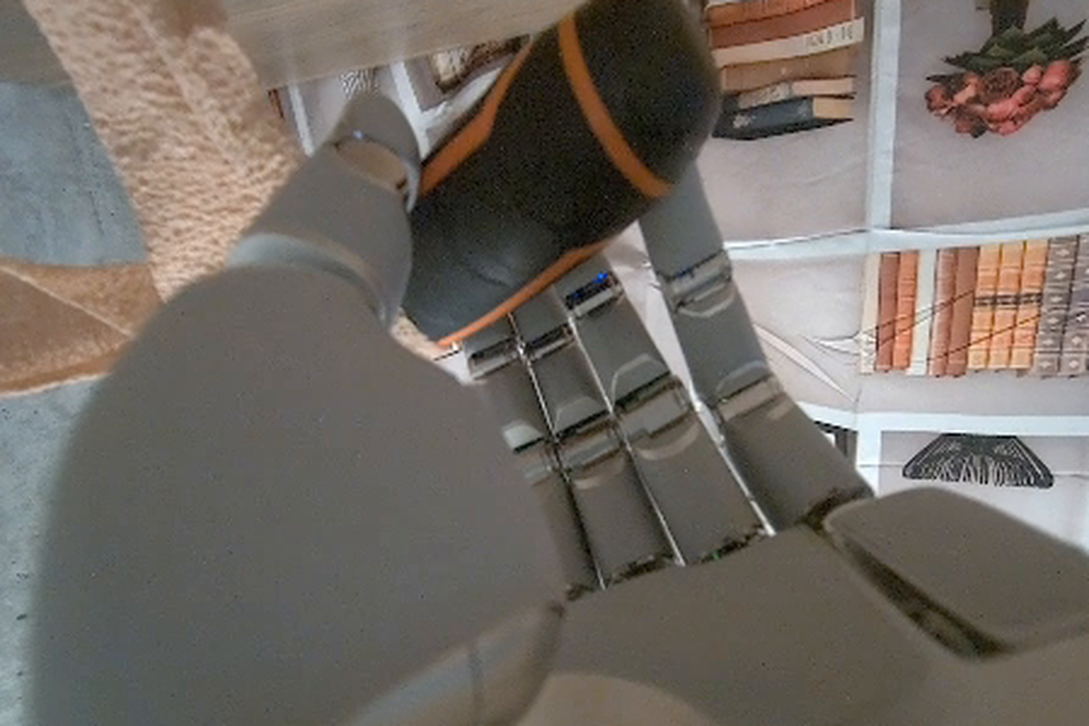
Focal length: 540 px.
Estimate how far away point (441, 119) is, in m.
0.640
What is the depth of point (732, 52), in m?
0.484
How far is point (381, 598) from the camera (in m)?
0.047
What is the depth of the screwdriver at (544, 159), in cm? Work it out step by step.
Physical size ≈ 3.6 cm
Edge pixels: (482, 97), (619, 234)
Apparent size = sqrt((619 - 482)^2 + (234 - 97)^2) = 194 px
Distance = focal length * physical size / apparent size = 540 * 3.6 / 194 = 10.0 cm
